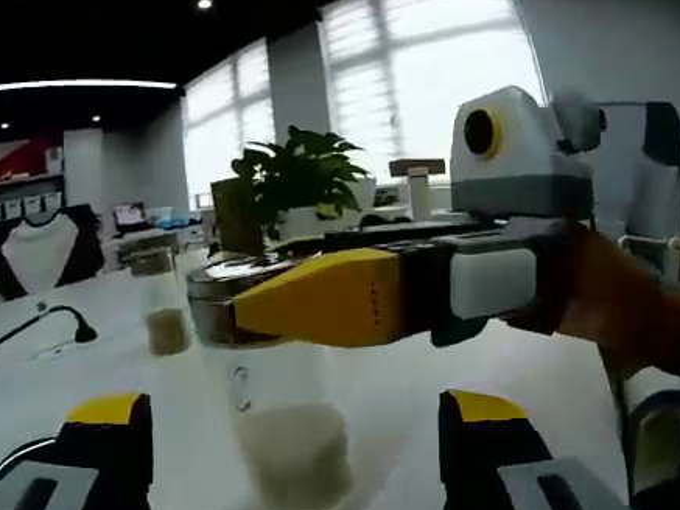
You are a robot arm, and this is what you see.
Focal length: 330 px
**Work out how far the point at (59, 331) is from the point at (419, 170). Report lengths in meters. Use a full sentence.**
The Euclidean distance from the point at (59, 331) to the point at (419, 170) measures 1.07 meters.

**is the point at (360, 8) nearer to camera compared to the point at (389, 363)**
no

**Which is closer to the camera if you compare the point at (59, 331) and the point at (97, 165)? Use a full sentence.**
Out of the point at (59, 331) and the point at (97, 165), closest to the camera is the point at (59, 331).

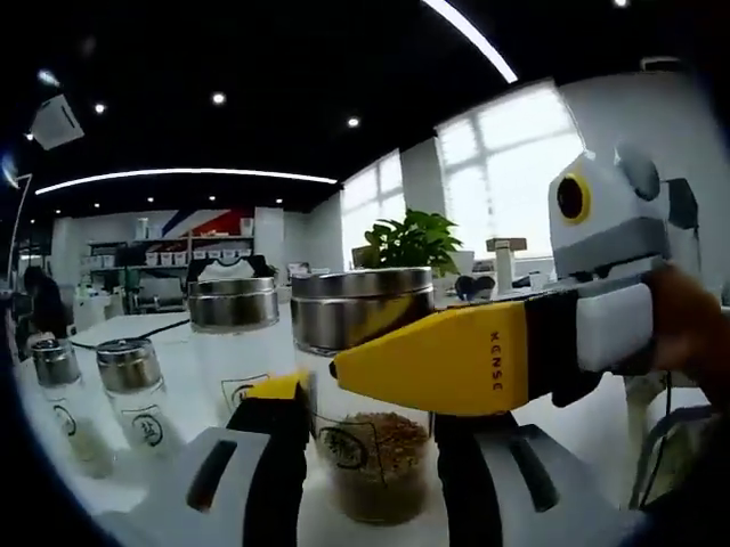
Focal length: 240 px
**Work out how far the green plant near (413, 242) is from the seasoning bottle near (379, 465). Report lengths in meters. Use a full sentence.**
The Euclidean distance from the green plant near (413, 242) to the seasoning bottle near (379, 465) measures 0.84 meters.

**is the seasoning bottle near (379, 465) nearer to camera compared to the green plant near (413, 242)**
yes

**Which is closer to the camera if you compare the point at (404, 215) and the point at (463, 143)? Use a full sentence.**
Out of the point at (404, 215) and the point at (463, 143), closest to the camera is the point at (463, 143).

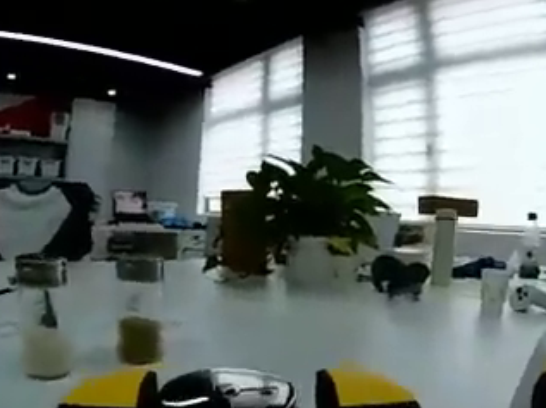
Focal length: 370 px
**Work out how far the point at (80, 395) is from the point at (322, 179). Report lengths in meters. Use a full sentence.**
The Euclidean distance from the point at (80, 395) to the point at (322, 179) measures 0.91 meters.

**is the point at (24, 305) nearer to camera compared to the point at (157, 283)**
yes

**Which is closer to the camera if you compare the point at (322, 179) and the point at (80, 395)? Use a full sentence.**
Out of the point at (322, 179) and the point at (80, 395), closest to the camera is the point at (80, 395).

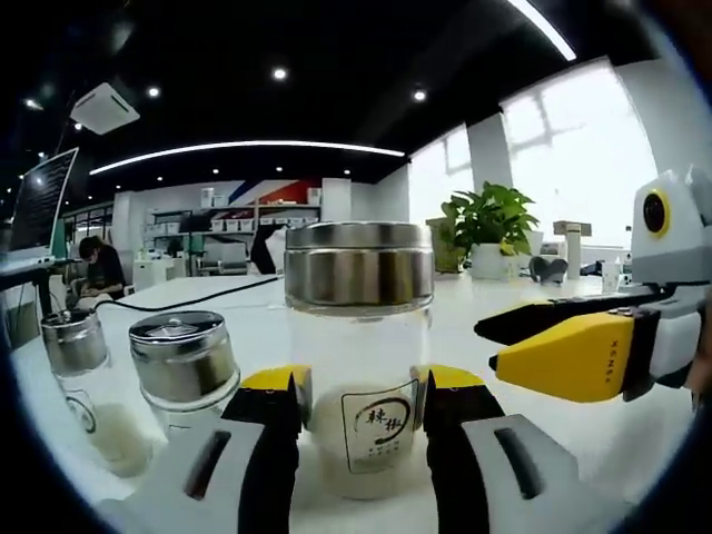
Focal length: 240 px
**Work out how far the seasoning bottle near (358, 356) is from the printed label near (379, 423). Report lengths in meters. Use a full sentence.**
The Euclidean distance from the seasoning bottle near (358, 356) to the printed label near (379, 423) measures 0.03 meters.

**is the seasoning bottle near (358, 356) nearer to camera compared to the point at (259, 260)**
yes

**Which is closer to the camera if you compare the point at (414, 186) and the printed label near (379, 423)? Use a full sentence.**
Out of the point at (414, 186) and the printed label near (379, 423), closest to the camera is the printed label near (379, 423).

